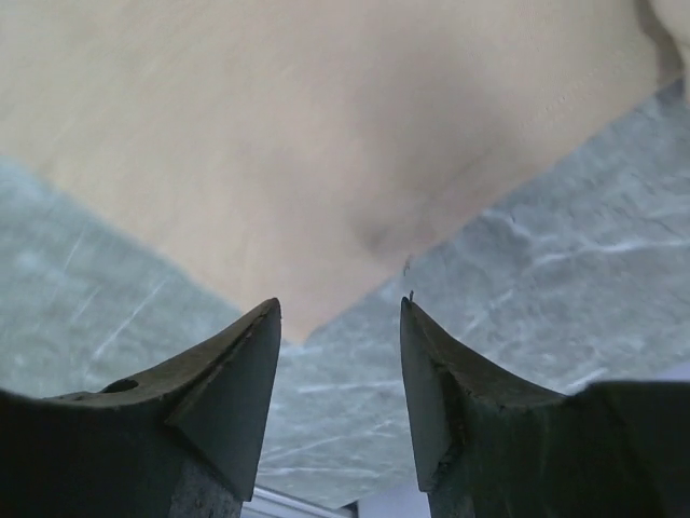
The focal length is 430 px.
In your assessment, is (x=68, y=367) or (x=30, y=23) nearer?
(x=30, y=23)

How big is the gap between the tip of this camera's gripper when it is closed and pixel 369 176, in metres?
0.07

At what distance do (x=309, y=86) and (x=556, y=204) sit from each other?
133 mm

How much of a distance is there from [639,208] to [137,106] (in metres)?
0.24

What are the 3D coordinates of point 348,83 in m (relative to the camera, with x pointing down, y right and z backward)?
(-0.067, -0.002, -0.164)

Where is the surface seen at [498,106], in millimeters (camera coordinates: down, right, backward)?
(-62, 60, -175)

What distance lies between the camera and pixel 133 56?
0.15 m

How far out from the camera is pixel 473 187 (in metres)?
0.20

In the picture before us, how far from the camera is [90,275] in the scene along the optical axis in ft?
0.71

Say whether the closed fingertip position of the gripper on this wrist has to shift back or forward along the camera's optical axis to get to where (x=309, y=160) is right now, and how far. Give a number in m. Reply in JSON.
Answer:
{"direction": "forward", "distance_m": 0.035}

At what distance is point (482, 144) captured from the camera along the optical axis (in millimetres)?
186

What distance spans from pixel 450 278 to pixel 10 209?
21.7 centimetres

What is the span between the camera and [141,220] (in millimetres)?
197

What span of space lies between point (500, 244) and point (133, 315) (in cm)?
20.6

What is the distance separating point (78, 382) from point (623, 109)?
0.34 m

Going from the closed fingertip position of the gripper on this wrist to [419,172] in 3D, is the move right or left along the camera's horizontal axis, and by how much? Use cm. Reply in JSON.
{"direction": "right", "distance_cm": 3.5}

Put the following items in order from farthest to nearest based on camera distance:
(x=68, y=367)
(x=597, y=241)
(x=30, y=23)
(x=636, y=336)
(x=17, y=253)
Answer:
(x=636, y=336), (x=68, y=367), (x=597, y=241), (x=17, y=253), (x=30, y=23)

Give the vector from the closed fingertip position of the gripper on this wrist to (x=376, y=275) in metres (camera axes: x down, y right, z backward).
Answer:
(-0.008, 0.018, -0.083)

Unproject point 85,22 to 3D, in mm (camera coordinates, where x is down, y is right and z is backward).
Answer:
(-80, -92, -143)

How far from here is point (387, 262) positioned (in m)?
0.23

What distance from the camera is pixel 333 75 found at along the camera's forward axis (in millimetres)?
162

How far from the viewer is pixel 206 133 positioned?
0.17 metres

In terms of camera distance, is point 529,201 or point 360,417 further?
point 360,417

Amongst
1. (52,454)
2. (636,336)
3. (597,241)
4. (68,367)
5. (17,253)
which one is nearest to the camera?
(52,454)

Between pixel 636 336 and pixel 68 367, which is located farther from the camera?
pixel 636 336

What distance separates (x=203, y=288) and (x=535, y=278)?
7.35 inches

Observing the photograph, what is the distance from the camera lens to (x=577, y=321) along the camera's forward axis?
0.897 feet
